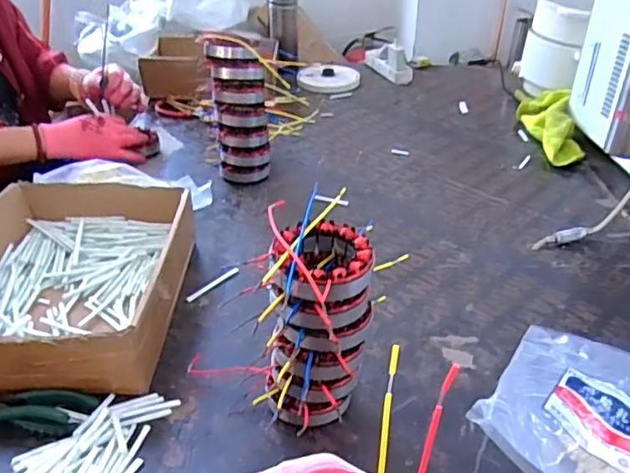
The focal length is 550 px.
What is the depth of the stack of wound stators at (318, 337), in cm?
51.5
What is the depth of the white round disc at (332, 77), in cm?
141.4
